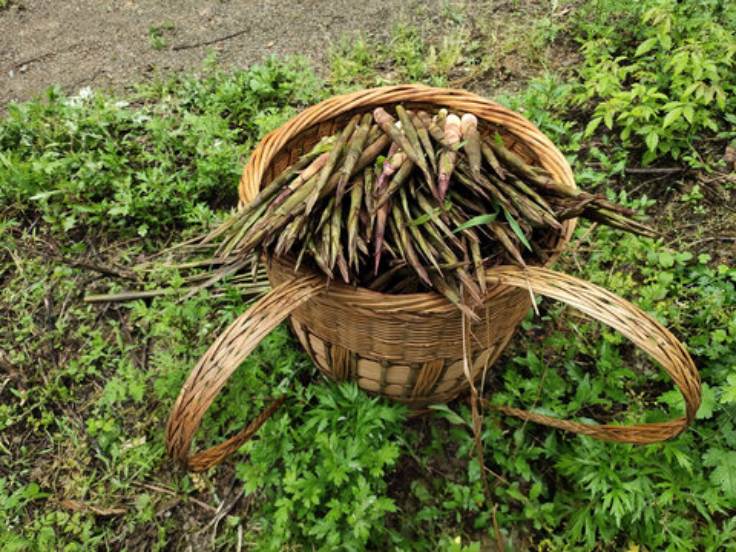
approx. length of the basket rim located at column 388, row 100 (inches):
18.3
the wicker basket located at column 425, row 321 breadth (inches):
15.9
